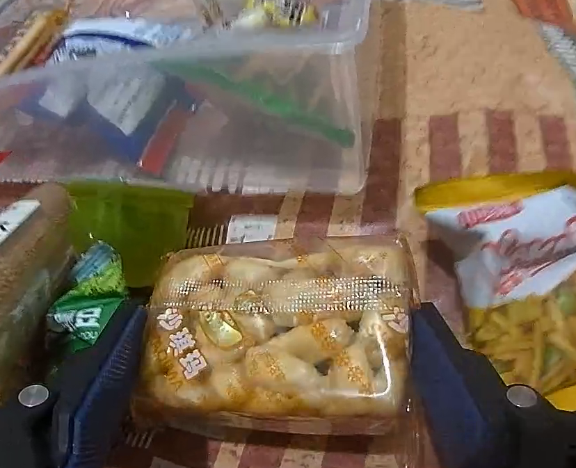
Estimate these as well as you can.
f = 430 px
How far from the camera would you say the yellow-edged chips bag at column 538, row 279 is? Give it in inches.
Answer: 4.2
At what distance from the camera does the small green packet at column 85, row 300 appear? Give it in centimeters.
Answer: 12.2
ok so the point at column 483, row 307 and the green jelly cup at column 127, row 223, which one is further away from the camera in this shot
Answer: green jelly cup at column 127, row 223
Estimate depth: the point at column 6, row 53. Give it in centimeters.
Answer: 20.7
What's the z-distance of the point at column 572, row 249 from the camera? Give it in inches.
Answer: 4.1
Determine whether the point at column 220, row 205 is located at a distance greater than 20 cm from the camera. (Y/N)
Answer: N
